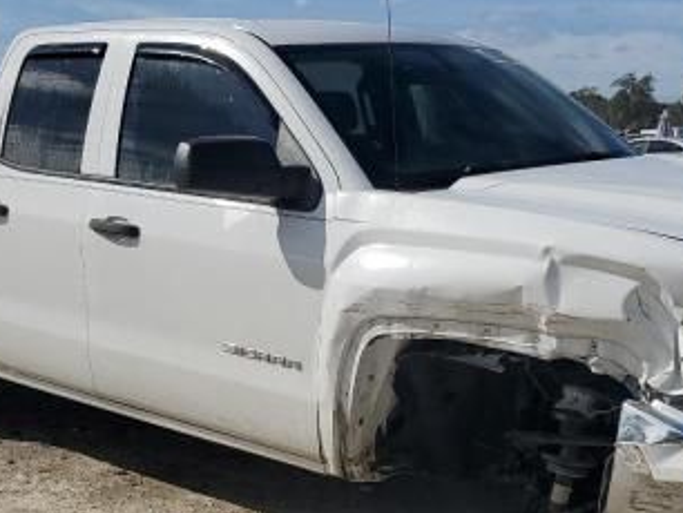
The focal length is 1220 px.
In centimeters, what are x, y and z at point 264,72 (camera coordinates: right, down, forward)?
(-28, -66, 446)

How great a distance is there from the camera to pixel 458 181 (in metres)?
4.11

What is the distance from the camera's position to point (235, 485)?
5.39 meters

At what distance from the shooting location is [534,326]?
11.5 ft

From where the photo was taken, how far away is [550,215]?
11.8ft

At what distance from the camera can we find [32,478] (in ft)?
18.1

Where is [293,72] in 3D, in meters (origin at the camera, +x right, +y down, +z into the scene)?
(-0.17, -0.66, 4.44)

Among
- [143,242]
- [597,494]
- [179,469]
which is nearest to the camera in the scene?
[597,494]

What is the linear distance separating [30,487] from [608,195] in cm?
298

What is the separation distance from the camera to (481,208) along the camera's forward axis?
374cm

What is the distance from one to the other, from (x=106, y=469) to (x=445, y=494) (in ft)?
5.24

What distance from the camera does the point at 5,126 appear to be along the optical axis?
5.48m

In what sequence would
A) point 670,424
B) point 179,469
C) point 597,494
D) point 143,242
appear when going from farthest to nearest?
point 179,469, point 143,242, point 597,494, point 670,424

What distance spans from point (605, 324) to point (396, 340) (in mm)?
751

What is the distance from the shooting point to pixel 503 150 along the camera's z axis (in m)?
4.54

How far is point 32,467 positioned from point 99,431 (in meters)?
0.62

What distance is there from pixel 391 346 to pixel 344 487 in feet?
5.34

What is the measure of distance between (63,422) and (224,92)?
263 cm

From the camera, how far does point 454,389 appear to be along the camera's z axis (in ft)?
13.4

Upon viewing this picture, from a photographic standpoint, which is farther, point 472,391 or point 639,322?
point 472,391

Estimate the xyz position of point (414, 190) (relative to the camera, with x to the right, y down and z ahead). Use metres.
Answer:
(0.24, -0.22, 4.05)

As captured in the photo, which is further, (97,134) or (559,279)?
(97,134)

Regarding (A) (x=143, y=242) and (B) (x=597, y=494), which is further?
(A) (x=143, y=242)
